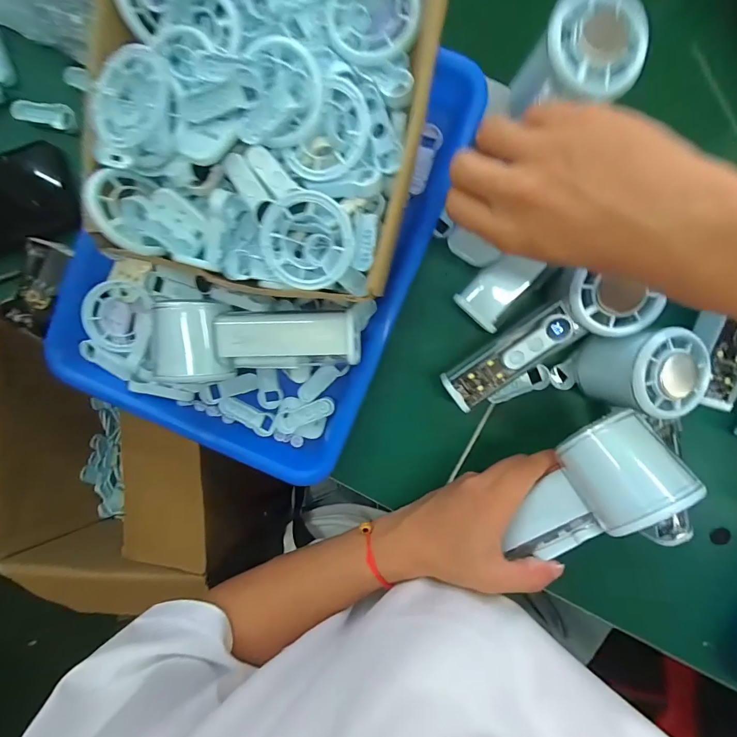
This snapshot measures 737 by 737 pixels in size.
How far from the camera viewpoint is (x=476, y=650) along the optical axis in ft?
0.748

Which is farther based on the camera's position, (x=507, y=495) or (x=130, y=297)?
(x=130, y=297)

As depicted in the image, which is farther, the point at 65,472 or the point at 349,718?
the point at 65,472

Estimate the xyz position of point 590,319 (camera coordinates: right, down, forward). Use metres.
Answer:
(0.145, -0.032, 0.253)

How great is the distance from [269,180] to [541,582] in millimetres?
313

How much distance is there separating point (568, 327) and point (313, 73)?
22.4cm

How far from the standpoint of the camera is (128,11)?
231 mm

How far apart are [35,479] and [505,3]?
0.997 metres

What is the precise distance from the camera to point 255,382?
12.70 inches

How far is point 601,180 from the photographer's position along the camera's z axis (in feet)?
0.541

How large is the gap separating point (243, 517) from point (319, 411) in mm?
344

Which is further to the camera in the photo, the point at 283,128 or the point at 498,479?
the point at 498,479

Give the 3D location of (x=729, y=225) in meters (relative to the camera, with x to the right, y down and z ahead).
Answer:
(0.135, -0.053, 0.144)

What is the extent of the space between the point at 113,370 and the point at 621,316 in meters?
0.383

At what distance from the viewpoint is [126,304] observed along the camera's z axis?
0.322 metres

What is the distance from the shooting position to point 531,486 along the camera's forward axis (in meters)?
0.264

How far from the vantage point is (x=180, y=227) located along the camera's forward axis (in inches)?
9.90

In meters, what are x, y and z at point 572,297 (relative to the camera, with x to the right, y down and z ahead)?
(0.133, -0.046, 0.252)

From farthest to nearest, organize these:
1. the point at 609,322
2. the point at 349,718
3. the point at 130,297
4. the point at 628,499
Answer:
the point at 130,297
the point at 609,322
the point at 628,499
the point at 349,718

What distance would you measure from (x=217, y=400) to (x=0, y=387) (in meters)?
0.490

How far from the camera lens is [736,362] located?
265 mm

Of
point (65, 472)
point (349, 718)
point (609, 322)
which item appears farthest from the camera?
point (65, 472)

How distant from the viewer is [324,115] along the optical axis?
9.29 inches
